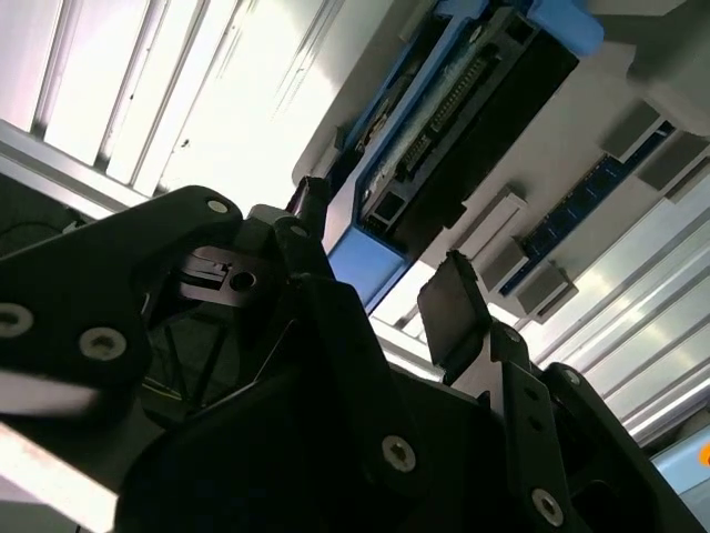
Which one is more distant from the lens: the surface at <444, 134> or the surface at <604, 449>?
The surface at <444, 134>.

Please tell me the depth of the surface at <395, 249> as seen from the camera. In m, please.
0.132 metres.

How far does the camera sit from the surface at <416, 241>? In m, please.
0.134 metres.

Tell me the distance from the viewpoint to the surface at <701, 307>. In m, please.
0.335 metres.

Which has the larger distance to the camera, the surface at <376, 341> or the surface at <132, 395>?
The surface at <376, 341>.

